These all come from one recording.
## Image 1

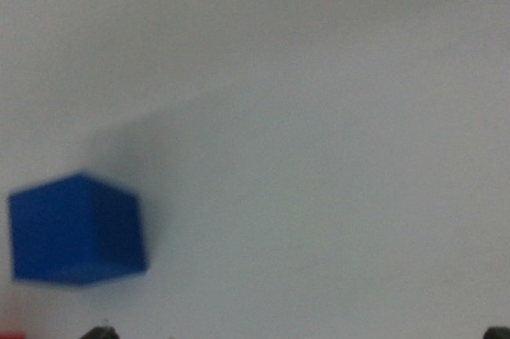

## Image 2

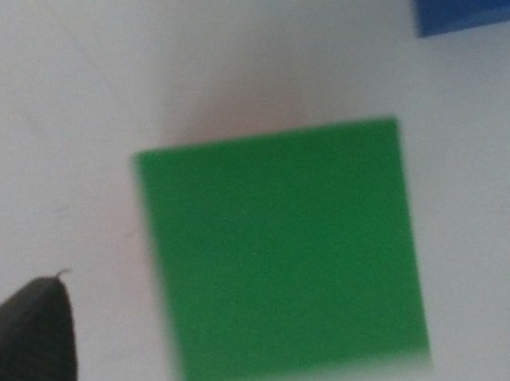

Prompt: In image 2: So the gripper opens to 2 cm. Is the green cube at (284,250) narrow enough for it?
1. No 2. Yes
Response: 1

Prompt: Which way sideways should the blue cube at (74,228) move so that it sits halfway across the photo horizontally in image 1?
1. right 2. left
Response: 1

